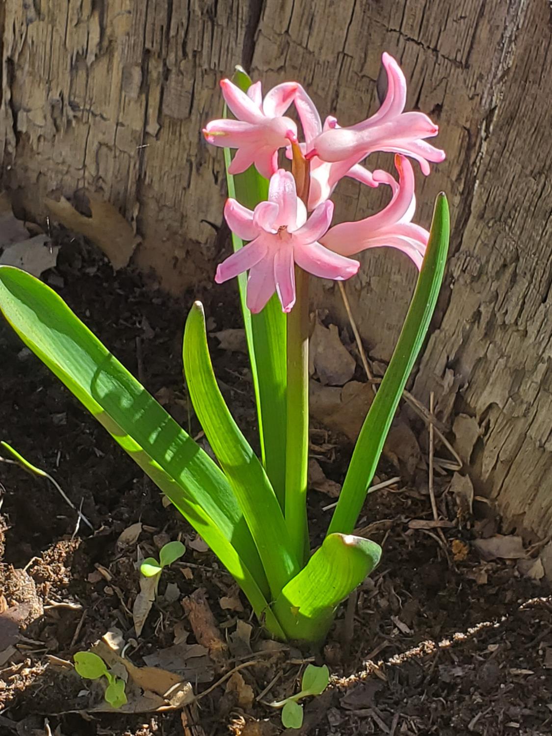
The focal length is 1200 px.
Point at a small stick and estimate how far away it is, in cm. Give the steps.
Pixel: (432, 456)
Edges: (432, 391), (436, 520)
Span in the image = √((436 - 432)² + (520 - 391)²) = 129 px
Physical span ≈ 4.9 cm
Depth = focal length · physical span / span in the image = 1200 · 4.9 / 129 = 45.6 cm
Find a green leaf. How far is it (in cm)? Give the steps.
Pixel: (264, 335)
Edges: (238, 70), (282, 508)
Span in the image = √((282 - 238)² + (508 - 70)²) = 440 px
Physical span ≈ 14.3 cm
Depth = focal length · physical span / span in the image = 1200 · 14.3 / 440 = 39.0 cm
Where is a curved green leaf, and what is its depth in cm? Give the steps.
Pixel: (395, 376)
Edges: (342, 529), (445, 197)
Span in the image = √((445 - 342)² + (529 - 197)²) = 348 px
Physical span ≈ 10.3 cm
Depth = focal length · physical span / span in the image = 1200 · 10.3 / 348 = 35.5 cm
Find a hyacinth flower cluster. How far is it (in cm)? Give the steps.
Pixel: (327, 166)
Edges: (216, 279), (404, 102)
Span in the image = √((404 - 216)² + (279 - 102)²) = 258 px
Physical span ≈ 6.9 cm
Depth = focal length · physical span / span in the image = 1200 · 6.9 / 258 = 32.1 cm
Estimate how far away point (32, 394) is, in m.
0.469
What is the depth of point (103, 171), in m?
0.508
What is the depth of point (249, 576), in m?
0.390
